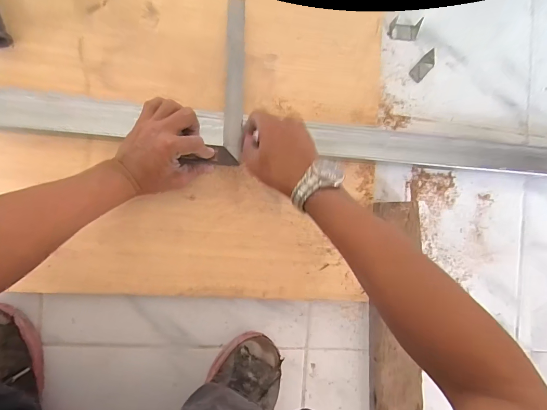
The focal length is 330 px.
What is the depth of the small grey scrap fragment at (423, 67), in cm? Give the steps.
Opposite edges: (434, 48), (409, 75)
Actual span ≈ 6.4 cm
Span in pixels = √((434 − 409)² + (75 − 48)²) = 37 px
Distance from the camera = focal length × actual span ÷ span in pixels = 330 × 6.4 ÷ 37 = 57.1 cm
